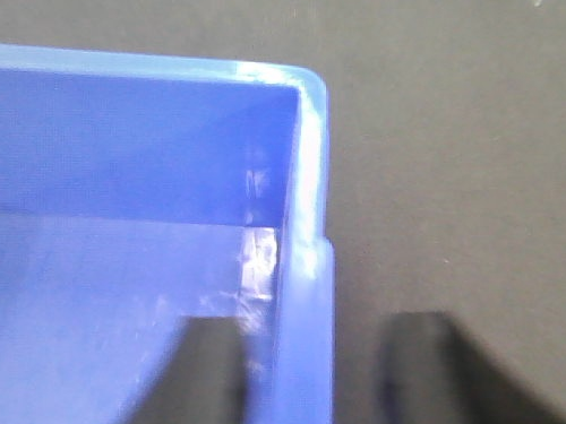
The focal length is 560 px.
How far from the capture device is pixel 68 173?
0.40 m

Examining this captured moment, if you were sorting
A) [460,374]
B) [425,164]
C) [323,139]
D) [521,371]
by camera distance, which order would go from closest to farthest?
[460,374], [323,139], [521,371], [425,164]

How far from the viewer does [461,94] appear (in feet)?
1.76

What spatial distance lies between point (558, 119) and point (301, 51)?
0.26 metres

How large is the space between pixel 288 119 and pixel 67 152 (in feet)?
0.49

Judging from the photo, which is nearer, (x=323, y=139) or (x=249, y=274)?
(x=323, y=139)

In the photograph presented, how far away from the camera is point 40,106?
33.7 centimetres

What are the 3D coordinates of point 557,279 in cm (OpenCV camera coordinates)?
(21.8, 5.4, 43.9)

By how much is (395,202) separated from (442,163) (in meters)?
0.06

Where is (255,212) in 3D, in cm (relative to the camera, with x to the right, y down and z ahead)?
(-2.1, 0.0, 42.1)

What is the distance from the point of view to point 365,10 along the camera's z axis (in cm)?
59.4

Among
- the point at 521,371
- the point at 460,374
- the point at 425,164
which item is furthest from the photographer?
the point at 425,164

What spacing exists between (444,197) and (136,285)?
262 millimetres

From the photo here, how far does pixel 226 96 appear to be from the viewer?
1.047 feet

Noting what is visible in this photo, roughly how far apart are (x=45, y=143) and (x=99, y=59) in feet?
0.27

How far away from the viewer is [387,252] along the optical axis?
0.45 meters

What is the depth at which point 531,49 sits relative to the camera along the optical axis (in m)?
0.57

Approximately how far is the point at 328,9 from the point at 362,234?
27.3cm

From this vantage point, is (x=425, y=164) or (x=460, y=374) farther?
(x=425, y=164)

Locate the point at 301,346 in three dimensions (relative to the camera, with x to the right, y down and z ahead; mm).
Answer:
(7, 51, 211)

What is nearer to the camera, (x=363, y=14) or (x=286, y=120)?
(x=286, y=120)

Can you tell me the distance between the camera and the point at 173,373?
0.294ft

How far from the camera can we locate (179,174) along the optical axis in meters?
0.39
